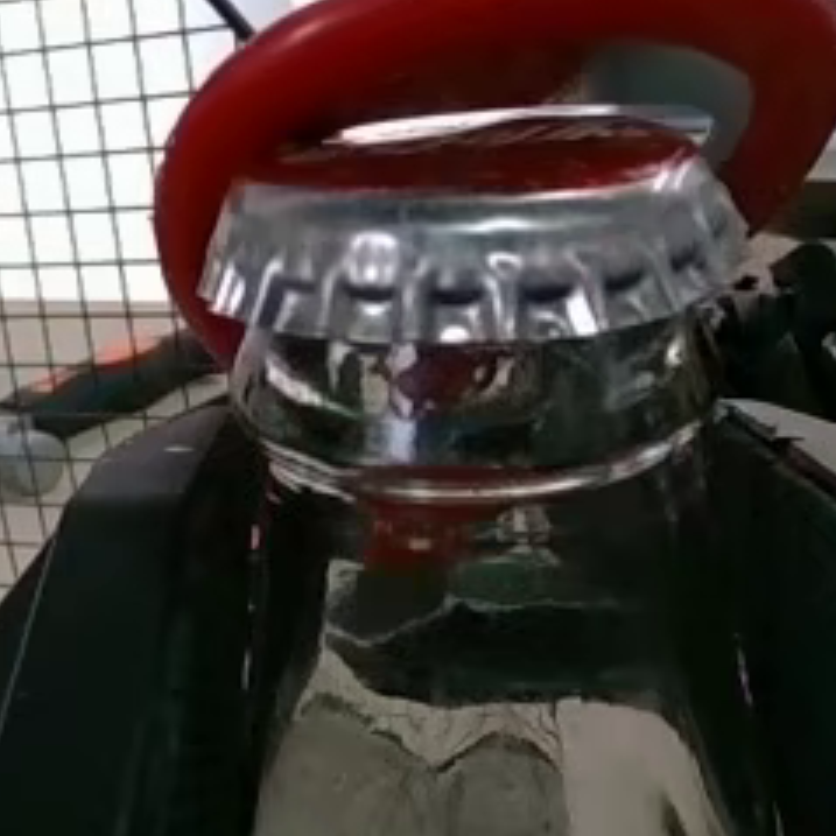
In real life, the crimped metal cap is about 3.2 cm long.
